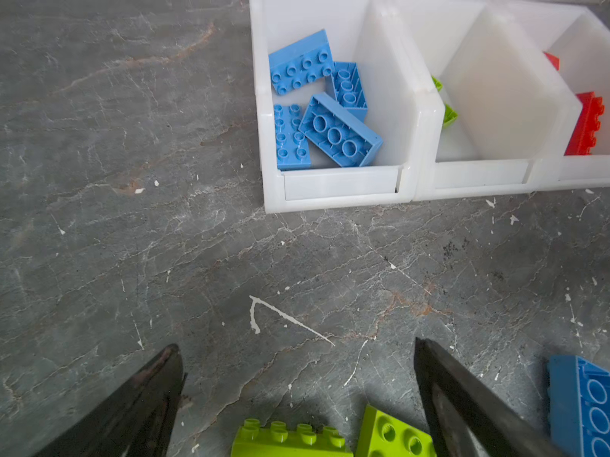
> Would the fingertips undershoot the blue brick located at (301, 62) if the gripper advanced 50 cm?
No.
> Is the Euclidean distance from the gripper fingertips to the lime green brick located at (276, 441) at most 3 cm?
No.
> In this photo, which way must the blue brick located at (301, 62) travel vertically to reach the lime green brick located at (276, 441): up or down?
Down.
